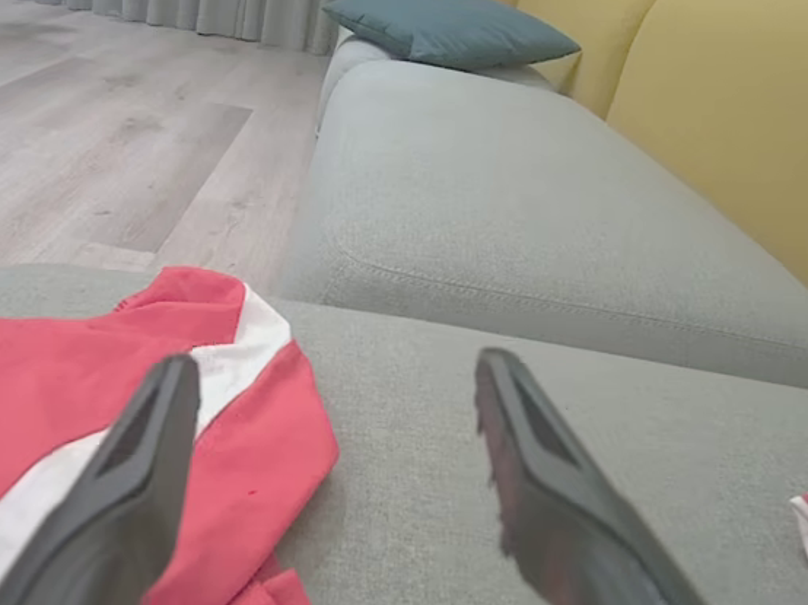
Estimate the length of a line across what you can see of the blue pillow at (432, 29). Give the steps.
Actual span ≈ 53.7 cm
Endpoints: (344, 26), (564, 34)
Span in the image = sqrt((564 - 344)^2 + (34 - 26)^2) = 220 px
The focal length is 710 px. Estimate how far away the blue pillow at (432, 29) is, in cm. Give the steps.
Distance = focal length * actual span / span in the image = 710 * 53.7 / 220 = 173.3 cm
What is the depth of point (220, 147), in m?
1.957
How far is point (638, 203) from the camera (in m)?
0.840
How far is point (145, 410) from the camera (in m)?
0.090
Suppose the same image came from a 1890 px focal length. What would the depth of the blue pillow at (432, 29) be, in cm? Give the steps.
Distance = focal length * actual span / span in the image = 1890 * 53.7 / 220 = 461.3 cm
